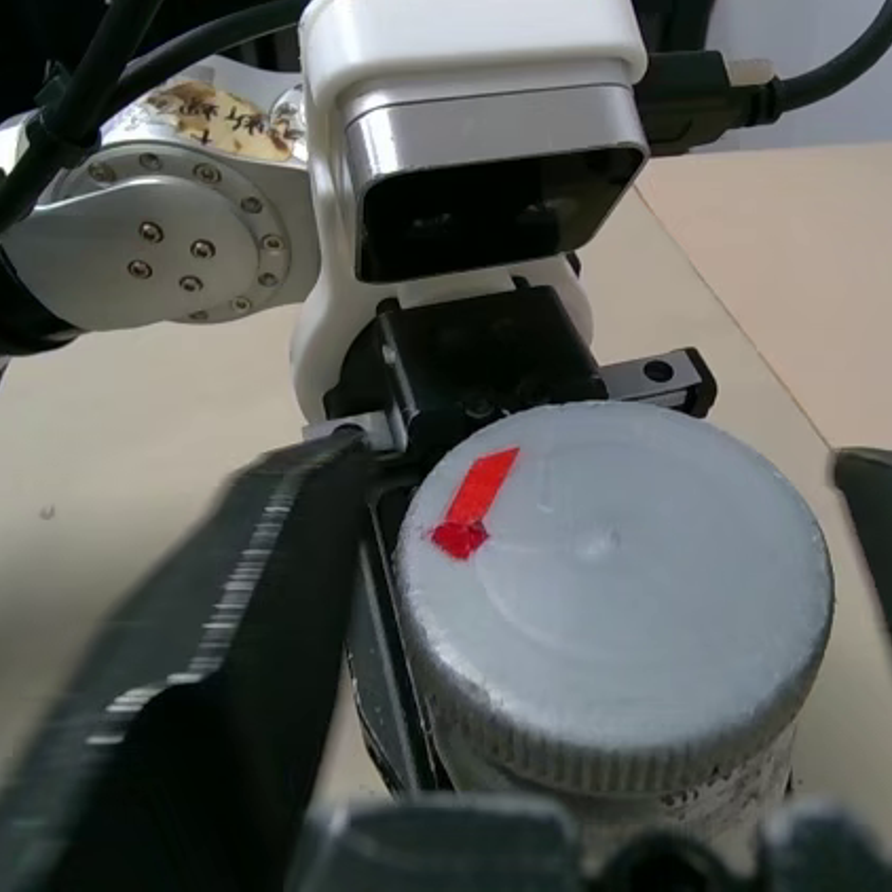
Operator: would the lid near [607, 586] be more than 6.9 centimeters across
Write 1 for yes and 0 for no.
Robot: 0
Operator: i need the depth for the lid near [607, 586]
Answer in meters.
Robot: 0.088 meters
